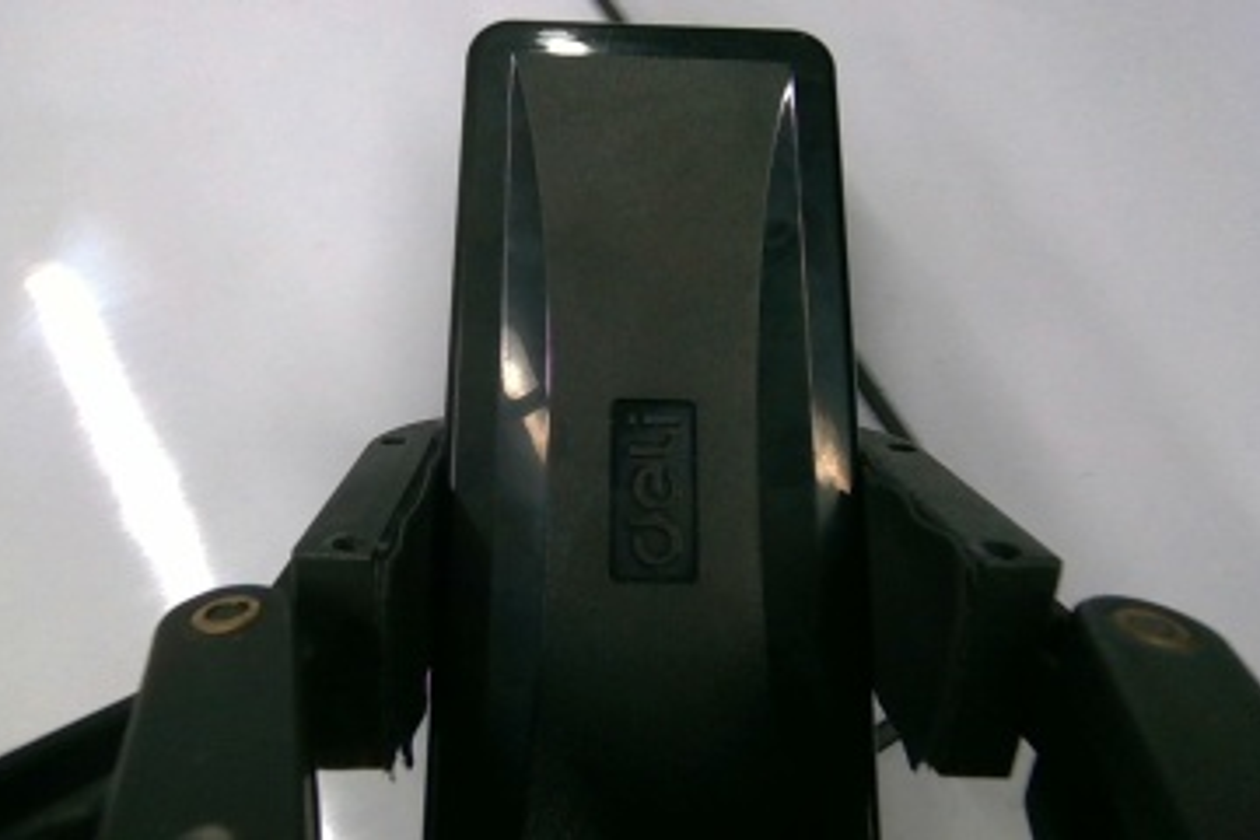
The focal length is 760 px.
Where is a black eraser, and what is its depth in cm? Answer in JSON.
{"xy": [656, 435], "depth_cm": 7.8}
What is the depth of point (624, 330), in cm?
8.1
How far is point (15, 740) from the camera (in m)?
0.107
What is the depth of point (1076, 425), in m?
0.125
